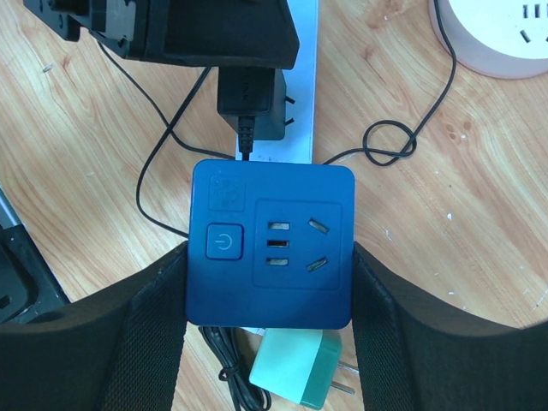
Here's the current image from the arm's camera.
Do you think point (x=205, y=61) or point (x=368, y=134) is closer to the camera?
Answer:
point (x=205, y=61)
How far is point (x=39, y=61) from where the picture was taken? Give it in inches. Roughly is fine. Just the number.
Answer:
10
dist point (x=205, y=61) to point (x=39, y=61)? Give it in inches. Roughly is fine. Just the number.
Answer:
8
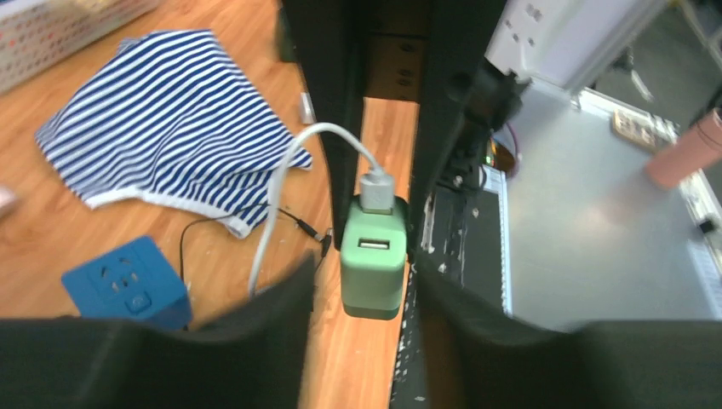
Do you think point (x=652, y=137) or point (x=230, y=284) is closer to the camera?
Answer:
point (x=230, y=284)
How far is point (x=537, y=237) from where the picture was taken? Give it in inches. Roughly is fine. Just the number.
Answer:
20
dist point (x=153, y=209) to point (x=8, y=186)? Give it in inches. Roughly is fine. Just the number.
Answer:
5
